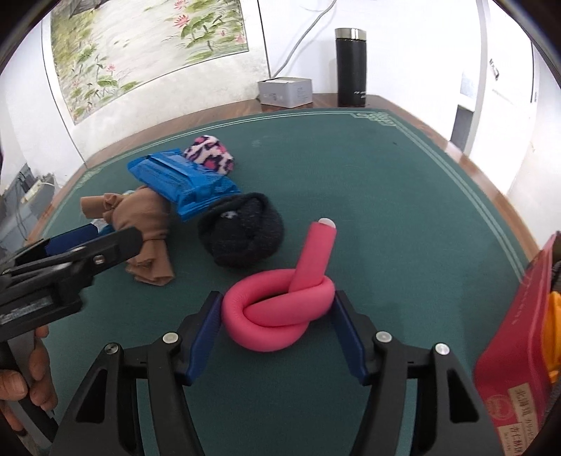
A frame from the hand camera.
the spot at <323, 248> depth value:
0.111 m
farther from viewpoint the spot at <337, 101> vs the spot at <182, 334>:
the spot at <337, 101>
lens-to-spot at <217, 114> distance:
0.440 m
true distance the spot at <182, 334> to the spot at <102, 185>:
0.389 m
